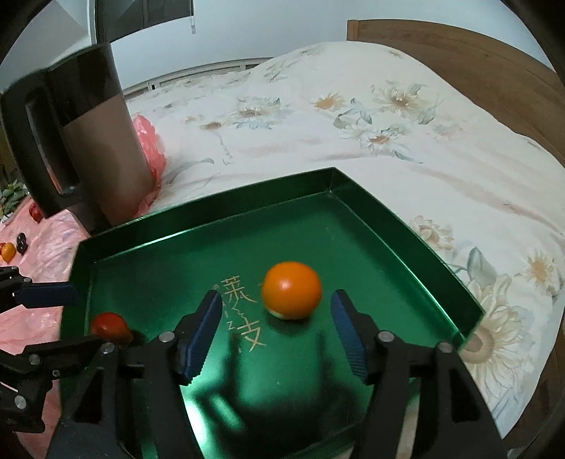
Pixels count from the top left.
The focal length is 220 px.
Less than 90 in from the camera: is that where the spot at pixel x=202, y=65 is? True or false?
true

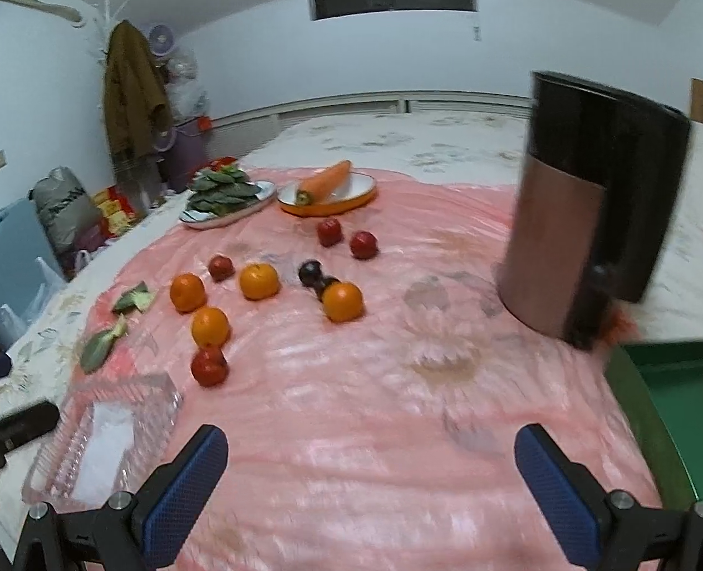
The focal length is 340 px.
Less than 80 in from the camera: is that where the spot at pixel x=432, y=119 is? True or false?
true

